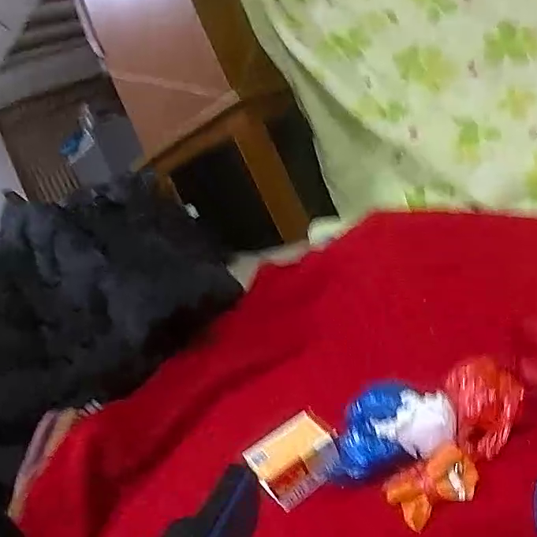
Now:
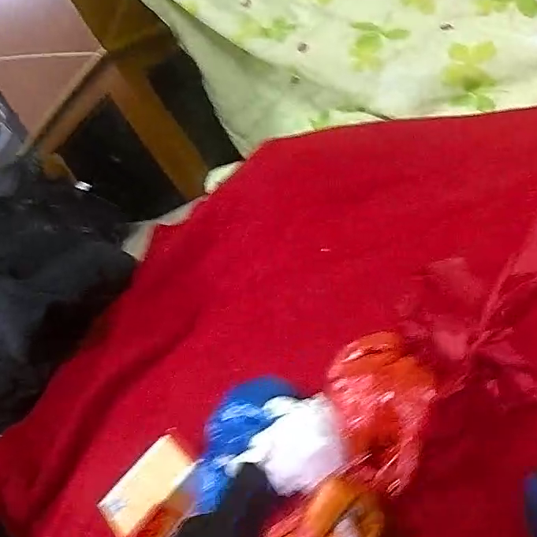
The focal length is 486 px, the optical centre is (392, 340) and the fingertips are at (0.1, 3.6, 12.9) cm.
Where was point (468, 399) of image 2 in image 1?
out of view
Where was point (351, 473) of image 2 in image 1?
[460, 442]
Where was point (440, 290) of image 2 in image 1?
[524, 336]
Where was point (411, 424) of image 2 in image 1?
[505, 413]
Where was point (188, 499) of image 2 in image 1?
[319, 461]
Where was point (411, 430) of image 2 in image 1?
[505, 417]
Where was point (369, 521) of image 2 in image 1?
[467, 475]
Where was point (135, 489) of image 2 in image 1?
[275, 447]
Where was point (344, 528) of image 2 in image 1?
[452, 476]
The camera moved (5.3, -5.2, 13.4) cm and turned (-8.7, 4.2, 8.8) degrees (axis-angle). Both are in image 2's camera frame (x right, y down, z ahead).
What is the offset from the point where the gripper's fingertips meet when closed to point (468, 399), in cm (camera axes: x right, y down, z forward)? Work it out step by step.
Same point in image 1: out of view, so can't triangulate
Estimated depth ≈ 24.7 cm
Right of the camera = (x - centre x) × depth / focal length = (468 - 392) × 24.7 / 486 = 3.9 cm
Down from the camera = (y - centre y) × depth / focal length = (399 - 340) × 24.7 / 486 = 3.0 cm
Offset = (right, down, depth) - fingertips = (3.9, 3.0, 24.7) - (0.1, 3.6, 12.9) = (3.8, -0.6, 11.8) cm
Would the fingertips close on that exact spot? no
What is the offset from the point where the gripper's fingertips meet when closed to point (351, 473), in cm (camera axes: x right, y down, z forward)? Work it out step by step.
Same point in image 1: (460, 442)
Lens distortion: small
Without the rotation = (460, 442) rotated by (8.7, -4.2, -8.8) degrees = (432, 358)
Disparity in y = 358 - 473 = -115 px
Pixels from centre = 358 - 340 = 18 px
Depth = (focal length × move down - pixels from centre × move ahead) / disparity = (486 × (-5.2) - 18 × 13.4) / (-115) = (-2527.2 - 241.2) / (-115) = -2768.4 / (-115) = 24.1 cm
Right of the camera ≈ -2.1 cm
Down from the camera ≈ 6.8 cm
Offset = (right, down, depth) - fingertips = (-2.1, 6.8, 24.1) - (0.1, 3.6, 12.9) = (-2.2, 3.2, 11.2) cm
Would the fingertips close on that exact spot? no
